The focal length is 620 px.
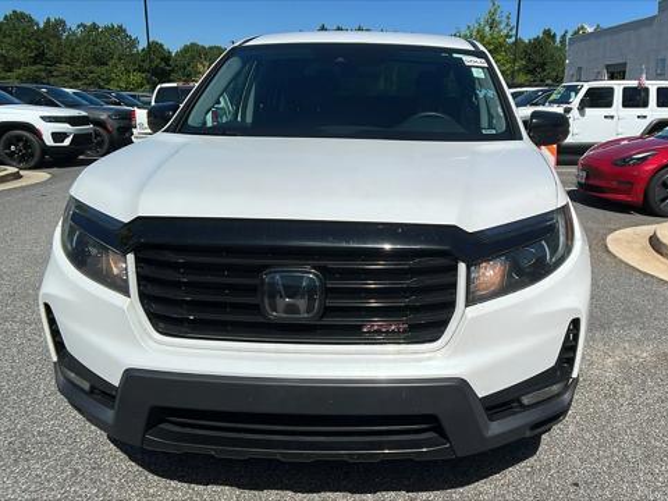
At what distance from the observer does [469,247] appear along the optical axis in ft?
6.34

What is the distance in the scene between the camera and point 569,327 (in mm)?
2121

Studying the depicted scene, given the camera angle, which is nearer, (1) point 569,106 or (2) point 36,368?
(2) point 36,368

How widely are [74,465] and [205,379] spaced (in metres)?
1.07

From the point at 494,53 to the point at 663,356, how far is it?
4207 centimetres

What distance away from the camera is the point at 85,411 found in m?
2.19

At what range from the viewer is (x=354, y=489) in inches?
95.2

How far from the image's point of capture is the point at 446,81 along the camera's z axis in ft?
11.4

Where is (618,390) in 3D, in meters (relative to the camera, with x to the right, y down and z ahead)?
(1.50, 0.74, 3.15)

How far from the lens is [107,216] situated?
217 centimetres

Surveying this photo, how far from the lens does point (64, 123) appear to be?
40.9ft

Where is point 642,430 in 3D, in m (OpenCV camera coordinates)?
(1.43, 0.84, 2.77)

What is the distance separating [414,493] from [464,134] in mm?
1688

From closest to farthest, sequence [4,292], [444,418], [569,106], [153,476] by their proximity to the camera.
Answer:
[444,418], [153,476], [4,292], [569,106]

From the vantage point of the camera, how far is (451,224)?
6.38ft

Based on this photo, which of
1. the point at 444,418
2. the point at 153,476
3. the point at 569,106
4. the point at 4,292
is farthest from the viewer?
the point at 569,106

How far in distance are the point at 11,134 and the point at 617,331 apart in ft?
38.7

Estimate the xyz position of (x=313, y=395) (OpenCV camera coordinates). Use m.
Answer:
(-0.06, 0.45, 1.90)

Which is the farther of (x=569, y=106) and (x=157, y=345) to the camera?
(x=569, y=106)

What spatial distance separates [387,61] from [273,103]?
0.71m

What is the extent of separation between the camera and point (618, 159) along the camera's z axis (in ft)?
26.4

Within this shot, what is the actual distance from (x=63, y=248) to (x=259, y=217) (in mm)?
872
